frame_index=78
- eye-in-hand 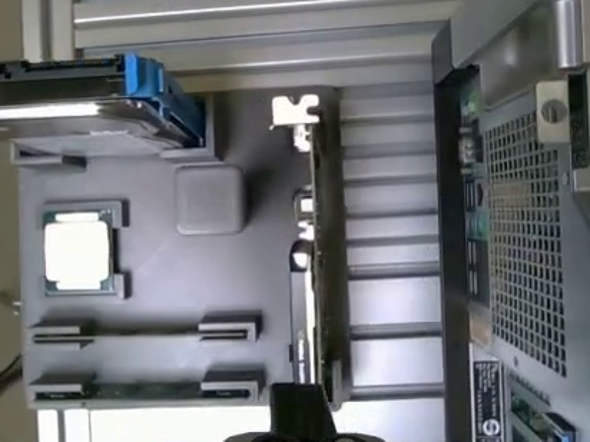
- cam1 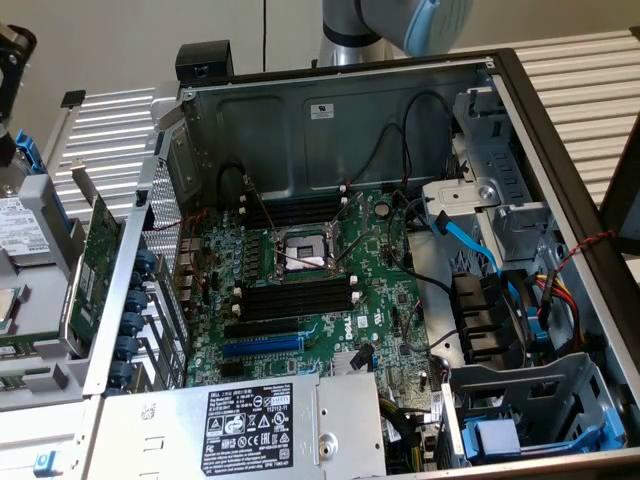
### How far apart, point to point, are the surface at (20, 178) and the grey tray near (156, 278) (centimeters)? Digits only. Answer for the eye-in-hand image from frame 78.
11.6

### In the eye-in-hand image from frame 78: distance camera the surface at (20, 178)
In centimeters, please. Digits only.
36.8

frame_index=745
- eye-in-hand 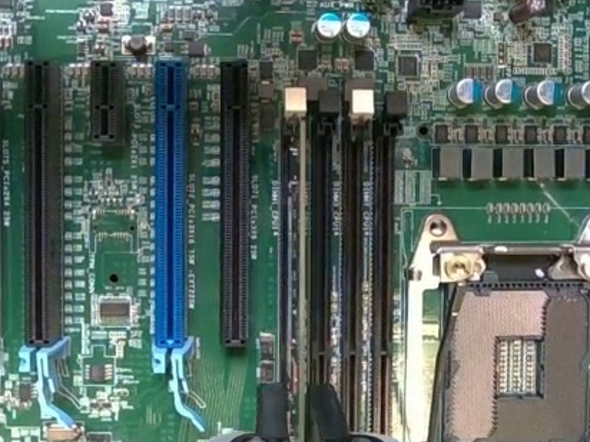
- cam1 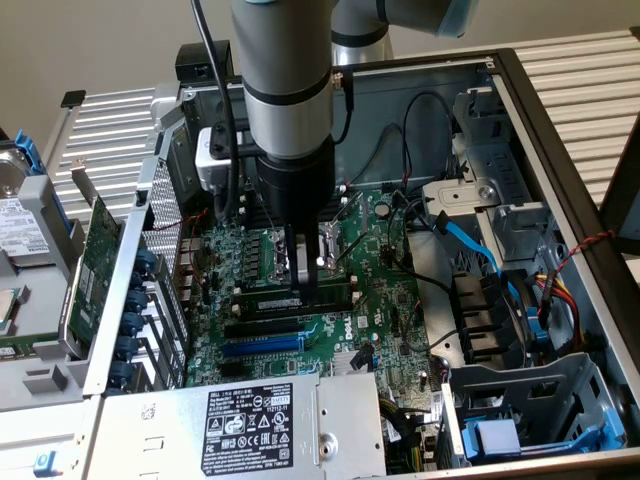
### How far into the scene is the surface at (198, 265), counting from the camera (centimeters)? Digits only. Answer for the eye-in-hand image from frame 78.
37.0

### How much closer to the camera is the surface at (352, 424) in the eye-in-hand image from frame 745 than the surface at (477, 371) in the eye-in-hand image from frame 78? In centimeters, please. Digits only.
17.0

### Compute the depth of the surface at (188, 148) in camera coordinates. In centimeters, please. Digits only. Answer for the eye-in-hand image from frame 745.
18.2

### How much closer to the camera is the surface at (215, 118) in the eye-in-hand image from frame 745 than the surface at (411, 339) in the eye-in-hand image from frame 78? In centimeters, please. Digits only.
19.4

